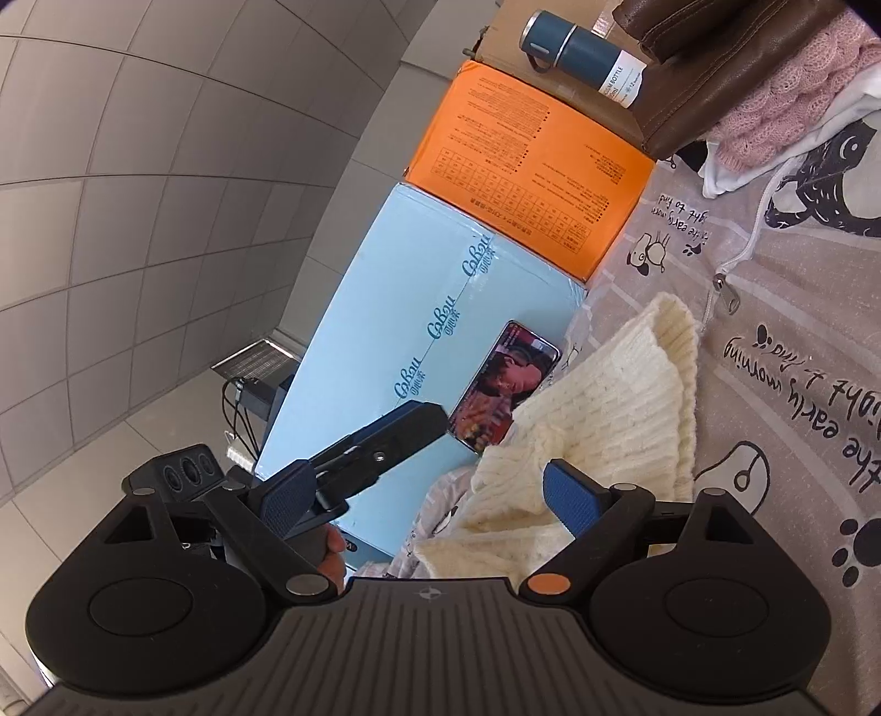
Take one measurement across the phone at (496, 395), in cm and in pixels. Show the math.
True span ≈ 15.3 cm
Edge pixels: (465, 444), (537, 335)
Apparent span = sqrt((537 - 465)^2 + (444 - 335)^2) = 131 px
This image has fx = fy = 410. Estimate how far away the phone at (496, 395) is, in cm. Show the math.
Depth = focal length * true span / apparent span = 410 * 15.3 / 131 = 47.9 cm
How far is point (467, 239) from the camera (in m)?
0.461
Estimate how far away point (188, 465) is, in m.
0.229
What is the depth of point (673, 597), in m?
0.048
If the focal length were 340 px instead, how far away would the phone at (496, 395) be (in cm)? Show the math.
Depth = focal length * true span / apparent span = 340 * 15.3 / 131 = 39.7 cm
